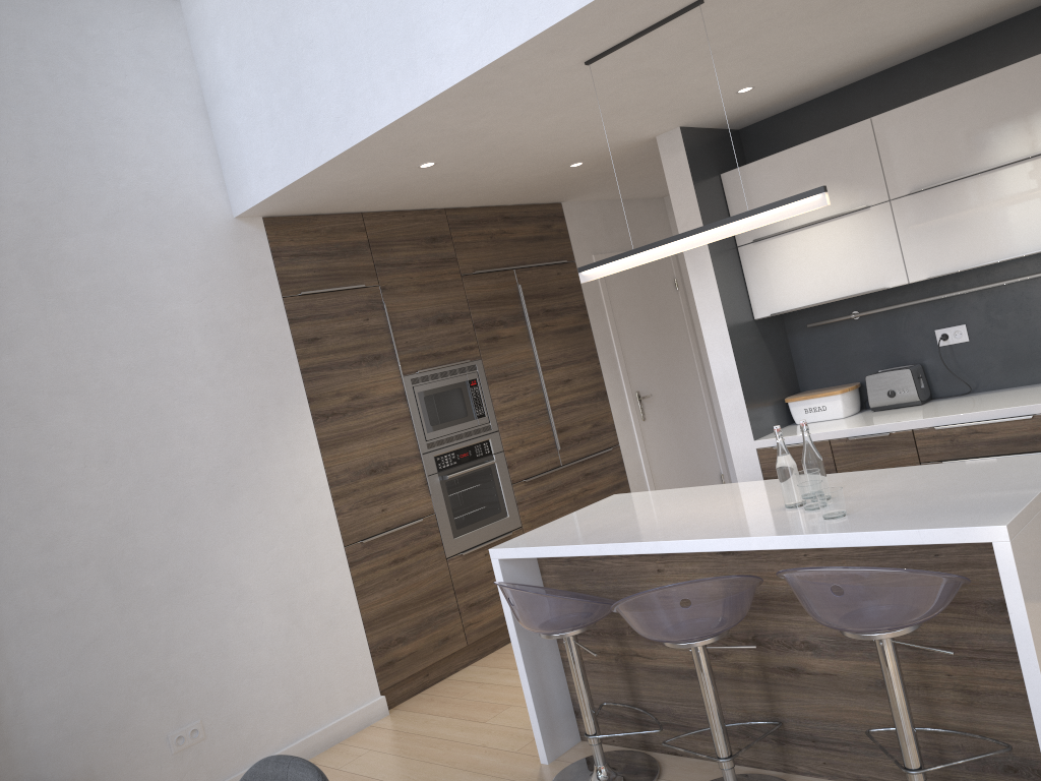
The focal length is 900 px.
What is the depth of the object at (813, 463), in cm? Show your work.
Opposite edges: (779, 427), (823, 518)
Actual size ≈ 30.9 cm
Apparent size = √((823 - 779)² + (518 - 427)²) = 101 px
Depth = focal length · actual size / apparent size = 900 · 30.9 / 101 = 275.3 cm
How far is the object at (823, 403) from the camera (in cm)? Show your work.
Opposite edges: (790, 410), (860, 397)
Actual size ≈ 38.1 cm
Apparent size = √((860 - 790)² + (410 - 397)²) = 71 px
Depth = focal length · actual size / apparent size = 900 · 38.1 / 71 = 483.0 cm
